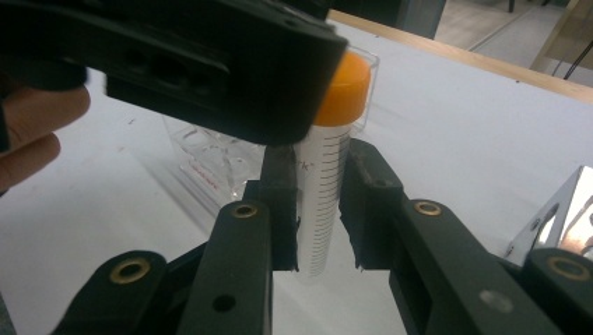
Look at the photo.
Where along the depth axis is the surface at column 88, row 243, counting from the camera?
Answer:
20 cm.
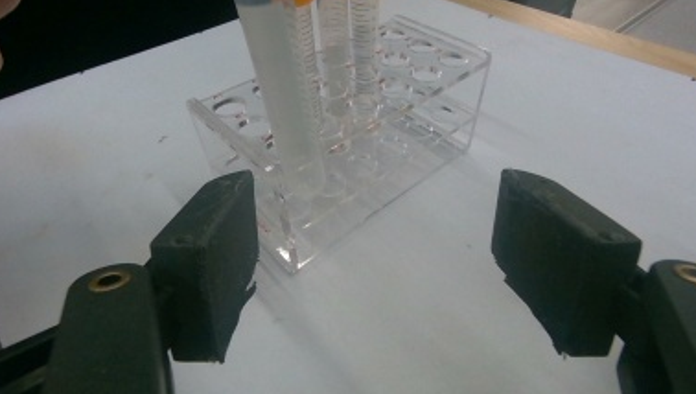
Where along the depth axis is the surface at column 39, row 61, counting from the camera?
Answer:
53 cm.
